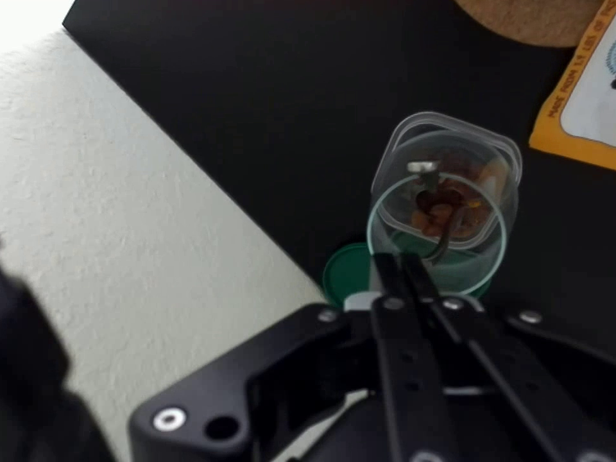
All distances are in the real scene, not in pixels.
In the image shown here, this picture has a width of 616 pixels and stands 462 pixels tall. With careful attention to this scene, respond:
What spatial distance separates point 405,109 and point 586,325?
0.232 metres

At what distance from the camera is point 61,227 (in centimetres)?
27.9

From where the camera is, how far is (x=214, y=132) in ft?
1.293

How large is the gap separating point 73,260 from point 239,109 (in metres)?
0.176

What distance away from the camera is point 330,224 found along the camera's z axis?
408mm

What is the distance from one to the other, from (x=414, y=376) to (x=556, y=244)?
31.9 centimetres

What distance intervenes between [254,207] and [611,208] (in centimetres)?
27.8

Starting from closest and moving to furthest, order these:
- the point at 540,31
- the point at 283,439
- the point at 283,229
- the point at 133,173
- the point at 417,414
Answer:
the point at 417,414 → the point at 283,439 → the point at 540,31 → the point at 133,173 → the point at 283,229

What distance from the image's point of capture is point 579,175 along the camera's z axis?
33.1cm

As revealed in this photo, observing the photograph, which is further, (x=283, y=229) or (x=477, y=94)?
(x=283, y=229)

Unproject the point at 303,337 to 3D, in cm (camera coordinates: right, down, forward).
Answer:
(-0.1, 2.5, 10.9)

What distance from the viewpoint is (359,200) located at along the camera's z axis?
389mm

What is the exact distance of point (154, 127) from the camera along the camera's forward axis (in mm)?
394

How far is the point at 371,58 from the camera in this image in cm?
33.2

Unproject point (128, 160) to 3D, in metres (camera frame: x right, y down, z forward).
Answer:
(-0.133, -0.052, 0.348)

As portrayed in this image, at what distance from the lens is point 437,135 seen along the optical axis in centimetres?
32.6

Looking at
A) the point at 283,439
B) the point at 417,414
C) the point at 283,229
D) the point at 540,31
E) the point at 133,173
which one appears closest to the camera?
the point at 417,414

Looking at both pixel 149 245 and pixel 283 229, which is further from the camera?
pixel 283 229

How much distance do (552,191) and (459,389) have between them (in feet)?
0.949

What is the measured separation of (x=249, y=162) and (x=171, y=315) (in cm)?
15.3

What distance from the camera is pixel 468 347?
10.2cm

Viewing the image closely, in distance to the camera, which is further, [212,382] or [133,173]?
[133,173]

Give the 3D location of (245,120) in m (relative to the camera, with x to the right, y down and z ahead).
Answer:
(-0.051, -0.090, 0.382)
